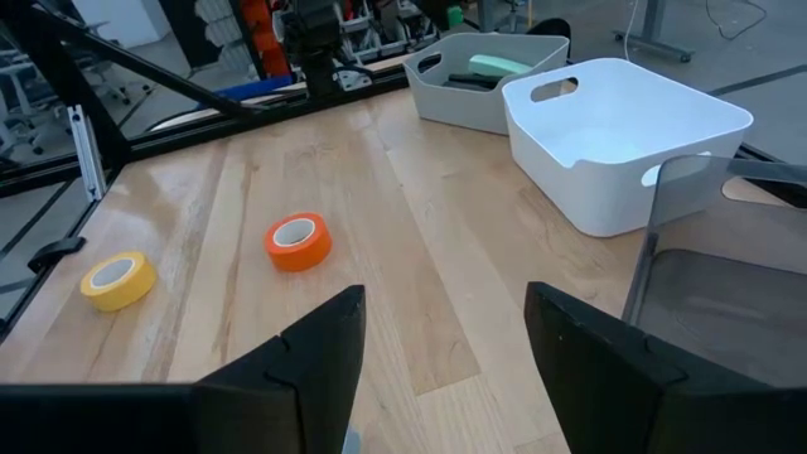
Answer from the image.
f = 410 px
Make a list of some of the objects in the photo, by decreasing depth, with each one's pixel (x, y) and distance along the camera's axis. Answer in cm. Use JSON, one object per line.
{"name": "office chair", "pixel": [511, 24], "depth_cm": 327.5}
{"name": "office chair", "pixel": [29, 107], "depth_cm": 309.5}
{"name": "transparent gray bin", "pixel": [397, 47], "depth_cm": 221.1}
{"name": "transparent gray bin", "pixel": [370, 49], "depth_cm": 217.2}
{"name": "office chair", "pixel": [555, 25], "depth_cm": 71.7}
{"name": "green object", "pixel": [483, 64], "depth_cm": 57.9}
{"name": "light gray plastic bin", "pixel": [481, 111], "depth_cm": 50.7}
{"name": "white plastic bin", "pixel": [597, 150], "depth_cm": 45.1}
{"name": "yellow tape roll", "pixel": [119, 281], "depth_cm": 38.8}
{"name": "orange tape roll", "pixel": [298, 242], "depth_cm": 38.4}
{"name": "transparent gray bin", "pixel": [720, 276], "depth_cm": 29.6}

